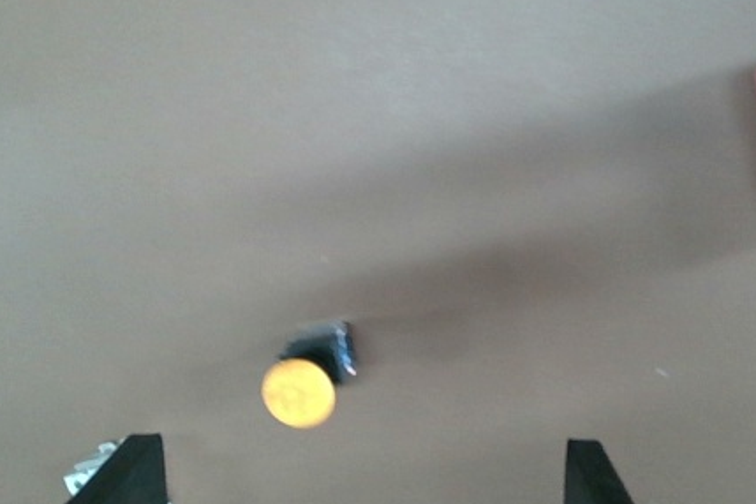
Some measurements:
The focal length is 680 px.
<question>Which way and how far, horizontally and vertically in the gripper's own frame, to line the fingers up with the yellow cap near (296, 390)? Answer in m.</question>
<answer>left: 0.054 m, down: 0.066 m</answer>
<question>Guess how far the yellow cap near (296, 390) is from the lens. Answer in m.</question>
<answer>0.380 m</answer>
